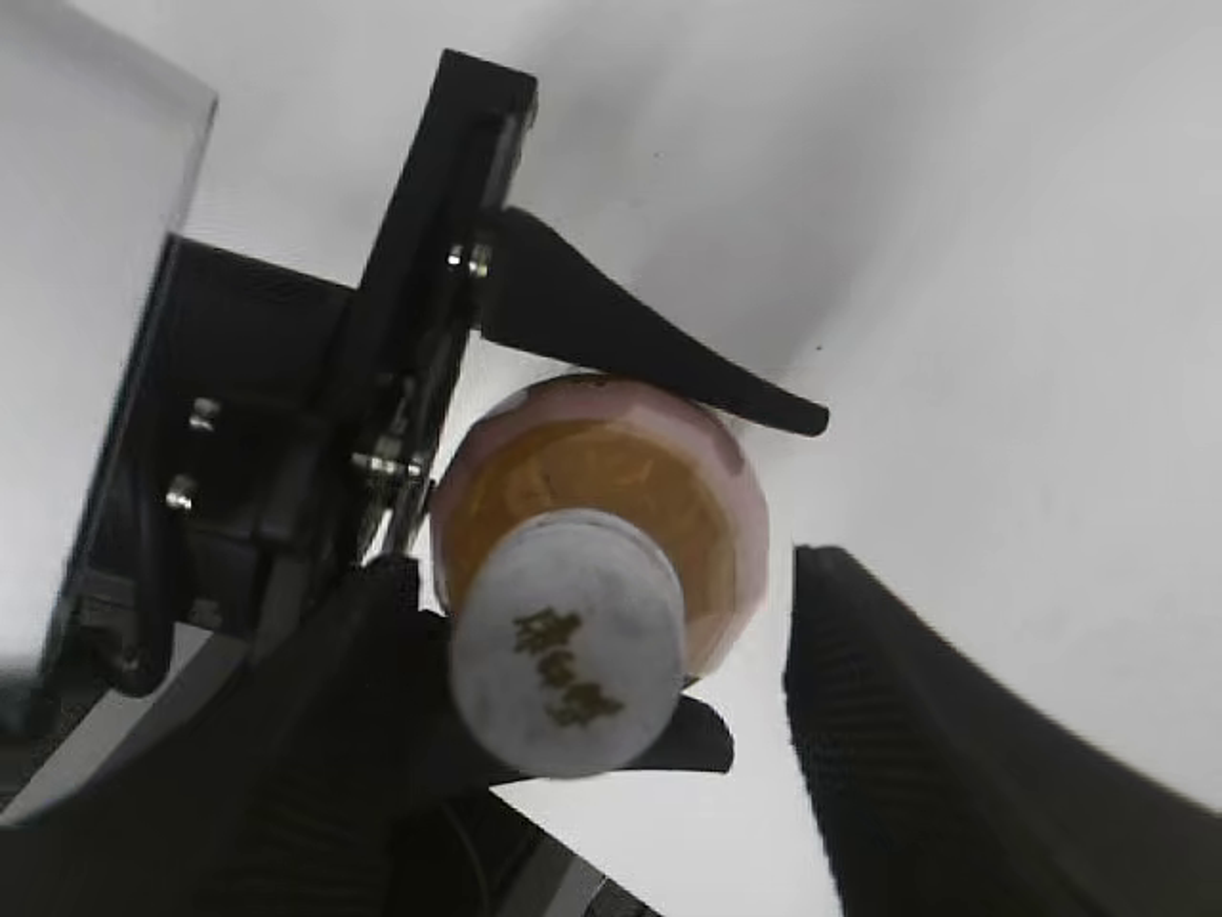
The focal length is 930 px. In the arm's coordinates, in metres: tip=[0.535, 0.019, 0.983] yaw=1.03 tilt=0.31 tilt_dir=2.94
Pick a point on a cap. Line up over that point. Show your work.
Cap: at (568, 650)
Spot straight below the gripper: (606, 620)
Error right in the image ≈ -0.003 m
Error up in the image ≈ 0.002 m
Image right, in the arm's axes = (cos(yaw), sin(yaw)) = (cos(1.03), sin(1.03)) = (0.515, 0.857)
Image up, in the arm's axes = (-sin(yaw), cos(yaw)) = (-0.857, 0.515)
Move = error right × image right + error up × image up = -0.003 × (0.515, 0.857) + 0.002 × (-0.857, 0.515) = (-0.003, -0.002) m
Goal = tip + move = (0.535, 0.019) + (-0.003, -0.002) = (0.532, 0.017) m
Length of the move = √((-0.003)² + (-0.002)²) = 0.004 m
Already lined up (within 0.02 m)? 0.004 < 0.02, so yes
